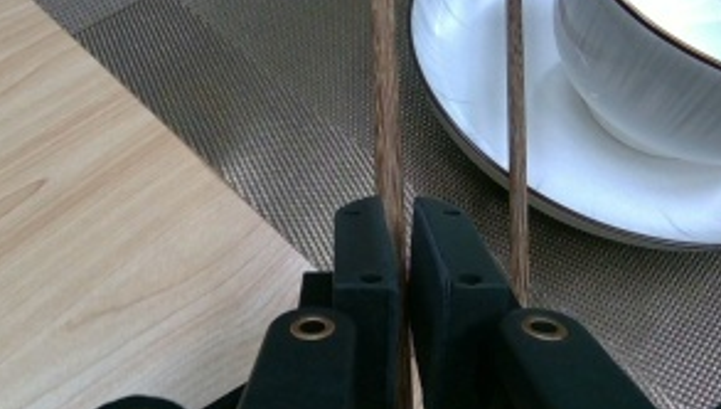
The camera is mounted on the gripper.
the spot at (451, 301) observed depth (cm): 7.7
far object the spot at (441, 62) vs the spot at (490, 397): spot at (441, 62)
more remote of the spot at (94, 296) and the spot at (591, 360): spot at (94, 296)
